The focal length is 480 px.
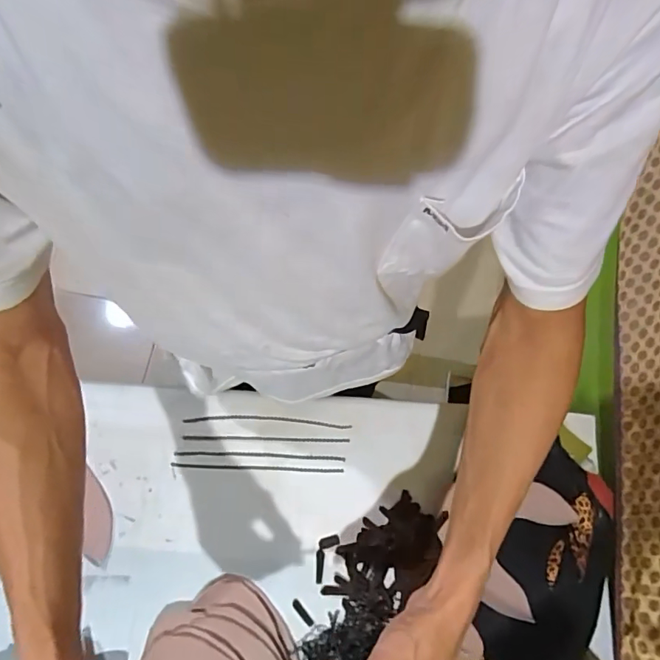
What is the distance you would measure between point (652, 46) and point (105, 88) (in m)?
0.24

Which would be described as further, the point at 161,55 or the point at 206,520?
the point at 206,520

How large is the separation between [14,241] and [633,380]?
2.784 feet

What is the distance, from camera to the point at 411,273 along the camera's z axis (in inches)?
15.29

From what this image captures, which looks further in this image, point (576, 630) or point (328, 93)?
point (576, 630)

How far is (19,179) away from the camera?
10.06 inches

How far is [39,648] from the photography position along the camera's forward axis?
297 mm

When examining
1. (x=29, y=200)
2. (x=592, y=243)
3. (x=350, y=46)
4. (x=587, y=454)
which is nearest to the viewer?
(x=350, y=46)

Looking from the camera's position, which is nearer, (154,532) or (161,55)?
(161,55)

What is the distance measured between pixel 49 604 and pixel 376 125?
0.34m

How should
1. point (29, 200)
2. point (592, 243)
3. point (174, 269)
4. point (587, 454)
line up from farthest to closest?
1. point (587, 454)
2. point (174, 269)
3. point (592, 243)
4. point (29, 200)

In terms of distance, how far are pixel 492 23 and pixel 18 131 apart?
8.69 inches

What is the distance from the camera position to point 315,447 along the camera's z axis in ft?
2.24

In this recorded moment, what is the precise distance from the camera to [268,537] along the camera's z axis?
0.65 meters

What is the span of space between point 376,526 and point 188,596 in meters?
0.26

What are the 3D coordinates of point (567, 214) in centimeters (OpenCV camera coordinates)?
(14.1, -6.9, 28.5)

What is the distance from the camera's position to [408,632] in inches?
14.54

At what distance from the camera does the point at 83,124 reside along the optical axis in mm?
222

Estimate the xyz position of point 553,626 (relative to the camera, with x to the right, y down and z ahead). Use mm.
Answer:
(278, 369, 594)

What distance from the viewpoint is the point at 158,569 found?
63.6 cm

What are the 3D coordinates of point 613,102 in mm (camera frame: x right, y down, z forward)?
(142, -114, 240)

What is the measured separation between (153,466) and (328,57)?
0.61 meters

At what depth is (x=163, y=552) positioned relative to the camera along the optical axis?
0.65 metres
